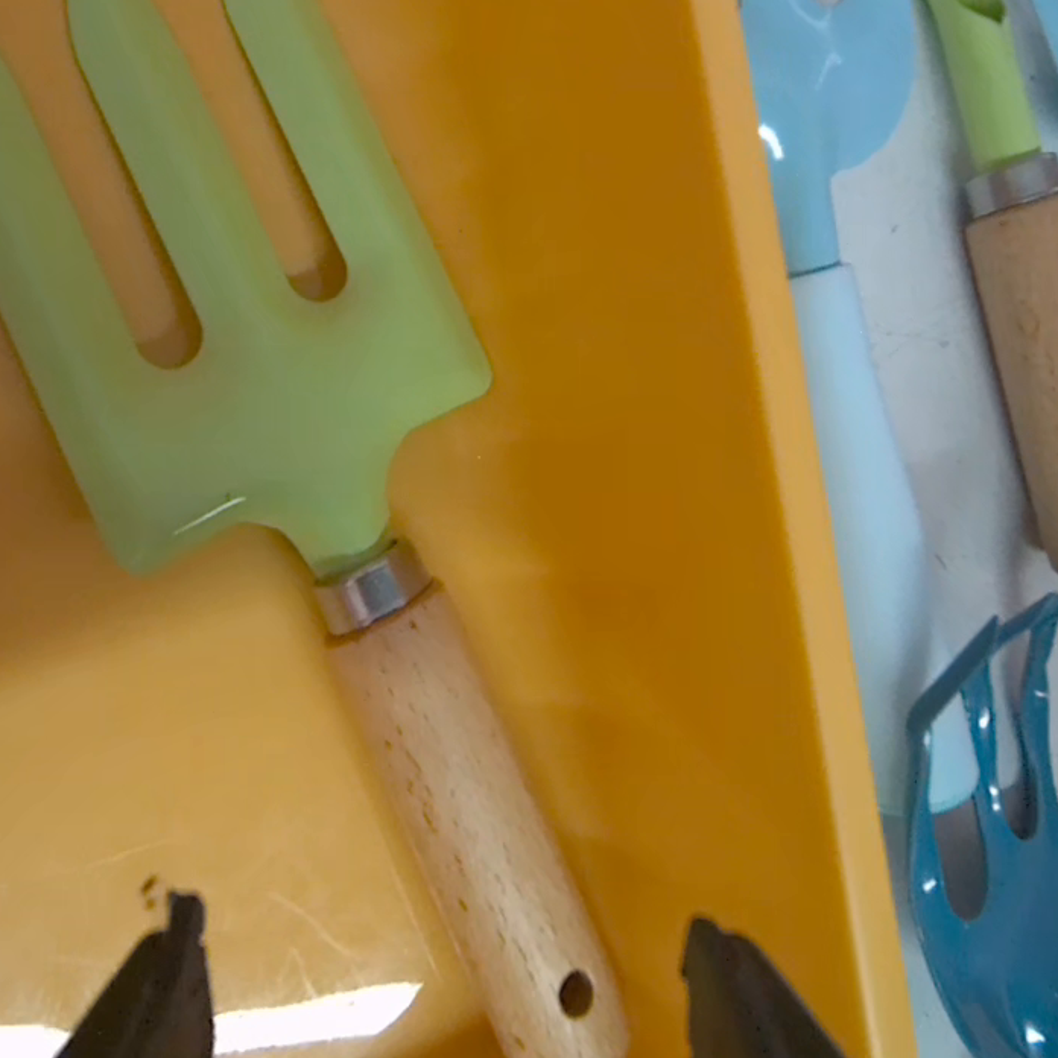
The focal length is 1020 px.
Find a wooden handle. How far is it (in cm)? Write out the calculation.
Position in the image: (408, 675)
Opposite edges: (425, 878), (546, 824)
Size in pixels = sqrt((546 - 425)^2 + (878 - 824)^2) = 133 px
Physical size ≈ 2.1 cm
Depth = focal length * physical size / size in pixels = 1020 * 2.1 / 133 = 16.1 cm
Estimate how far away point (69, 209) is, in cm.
16.2
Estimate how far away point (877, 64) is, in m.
0.20
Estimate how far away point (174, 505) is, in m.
0.16
